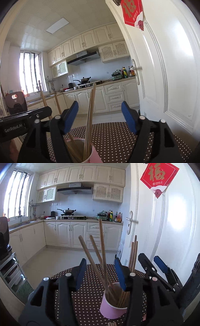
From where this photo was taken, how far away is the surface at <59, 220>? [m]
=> 1.59 meters
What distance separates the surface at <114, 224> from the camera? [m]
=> 1.69 meters
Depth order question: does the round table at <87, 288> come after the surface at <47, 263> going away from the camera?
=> No
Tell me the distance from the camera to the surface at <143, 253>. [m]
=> 0.14 meters
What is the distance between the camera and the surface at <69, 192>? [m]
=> 1.64 meters
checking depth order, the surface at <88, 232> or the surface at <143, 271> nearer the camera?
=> The surface at <143, 271>
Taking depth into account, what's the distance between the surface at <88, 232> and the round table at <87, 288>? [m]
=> 1.54 meters
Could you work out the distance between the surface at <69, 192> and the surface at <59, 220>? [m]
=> 0.80 meters
